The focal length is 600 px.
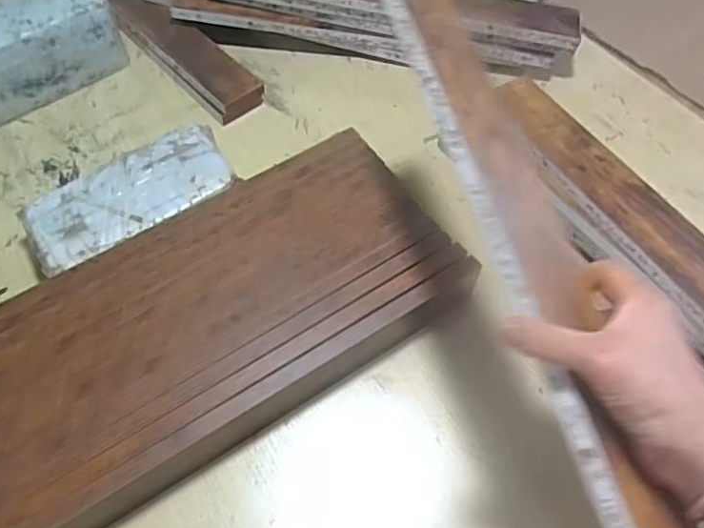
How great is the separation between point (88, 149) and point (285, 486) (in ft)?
1.505

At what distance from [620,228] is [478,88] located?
20.3 centimetres

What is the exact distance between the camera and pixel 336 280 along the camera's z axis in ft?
1.791

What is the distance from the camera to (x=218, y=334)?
1.663 ft

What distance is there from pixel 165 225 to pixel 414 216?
24.3cm

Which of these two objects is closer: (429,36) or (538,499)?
(429,36)

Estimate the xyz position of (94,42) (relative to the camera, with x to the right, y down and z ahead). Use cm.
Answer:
(-31.8, -27.4, 71.3)

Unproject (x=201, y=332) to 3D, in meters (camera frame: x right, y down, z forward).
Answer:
(-0.129, 0.058, 0.507)

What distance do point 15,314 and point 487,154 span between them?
1.365 feet

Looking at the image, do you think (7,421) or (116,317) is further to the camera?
(116,317)

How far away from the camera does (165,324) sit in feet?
1.674

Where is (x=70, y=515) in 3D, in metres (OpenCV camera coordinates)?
(-0.204, 0.182, 0.428)

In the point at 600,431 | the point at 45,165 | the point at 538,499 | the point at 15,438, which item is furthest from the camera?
the point at 45,165

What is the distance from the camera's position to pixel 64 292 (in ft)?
1.712

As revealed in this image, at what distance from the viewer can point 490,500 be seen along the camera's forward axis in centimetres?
50.4

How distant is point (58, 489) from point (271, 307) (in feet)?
0.700

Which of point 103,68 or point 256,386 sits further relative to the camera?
point 103,68

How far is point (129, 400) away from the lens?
0.471 meters

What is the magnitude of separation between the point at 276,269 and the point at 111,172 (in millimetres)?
208

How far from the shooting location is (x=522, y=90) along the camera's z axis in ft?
2.082

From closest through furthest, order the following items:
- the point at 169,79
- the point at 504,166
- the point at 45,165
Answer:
1. the point at 504,166
2. the point at 45,165
3. the point at 169,79

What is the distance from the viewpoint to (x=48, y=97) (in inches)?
28.60

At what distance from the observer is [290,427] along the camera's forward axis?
52.8cm
